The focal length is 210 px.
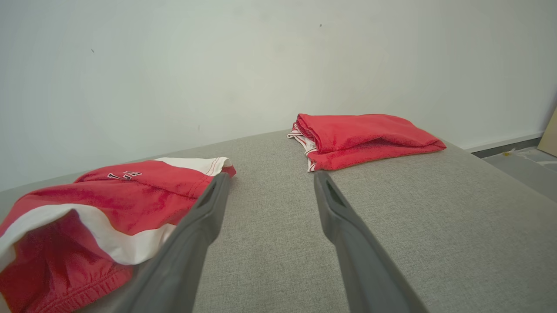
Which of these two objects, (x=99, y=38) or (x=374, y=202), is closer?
(x=374, y=202)

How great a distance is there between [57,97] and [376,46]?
0.863 m

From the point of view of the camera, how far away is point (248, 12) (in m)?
0.499

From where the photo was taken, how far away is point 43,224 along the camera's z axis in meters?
0.147

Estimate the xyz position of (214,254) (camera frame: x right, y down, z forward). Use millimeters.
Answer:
(-66, 84, 216)

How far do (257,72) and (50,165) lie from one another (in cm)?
68.5

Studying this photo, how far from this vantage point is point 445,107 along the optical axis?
66.6 cm

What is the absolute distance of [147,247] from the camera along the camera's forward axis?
7.99 inches

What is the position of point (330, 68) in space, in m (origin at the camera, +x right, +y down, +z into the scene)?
(0.141, -0.286, 0.577)

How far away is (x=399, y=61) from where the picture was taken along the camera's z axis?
0.586 m

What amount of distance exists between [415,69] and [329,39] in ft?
0.900

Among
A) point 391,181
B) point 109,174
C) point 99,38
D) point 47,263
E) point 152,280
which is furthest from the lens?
point 99,38

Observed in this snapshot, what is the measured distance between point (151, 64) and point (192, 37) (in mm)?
125

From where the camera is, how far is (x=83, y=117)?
563 mm

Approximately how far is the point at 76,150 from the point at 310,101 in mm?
699

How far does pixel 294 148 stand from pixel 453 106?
633mm

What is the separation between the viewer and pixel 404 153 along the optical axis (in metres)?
0.313

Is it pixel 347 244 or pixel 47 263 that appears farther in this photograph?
pixel 47 263

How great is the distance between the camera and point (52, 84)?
517 mm

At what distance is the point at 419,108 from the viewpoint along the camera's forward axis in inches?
25.94

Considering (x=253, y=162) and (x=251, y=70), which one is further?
(x=251, y=70)

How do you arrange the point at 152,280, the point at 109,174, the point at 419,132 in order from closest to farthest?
the point at 152,280, the point at 109,174, the point at 419,132

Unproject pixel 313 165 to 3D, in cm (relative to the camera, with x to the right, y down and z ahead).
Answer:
(5.0, -1.0, 30.4)
